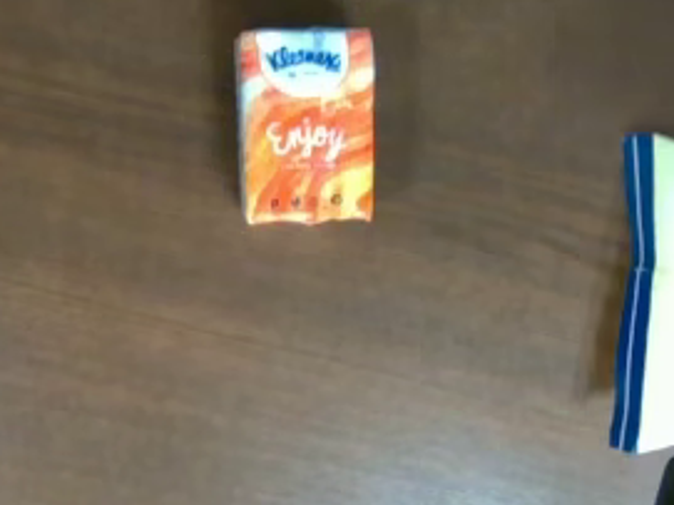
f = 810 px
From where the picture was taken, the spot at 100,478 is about 13.3 inches away.
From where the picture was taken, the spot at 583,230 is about 14.5 inches away.
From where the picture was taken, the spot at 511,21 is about 13.8 inches away.
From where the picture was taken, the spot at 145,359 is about 13.2 inches away.
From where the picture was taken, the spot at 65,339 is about 12.9 inches away.
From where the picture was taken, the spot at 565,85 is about 14.2 inches away.
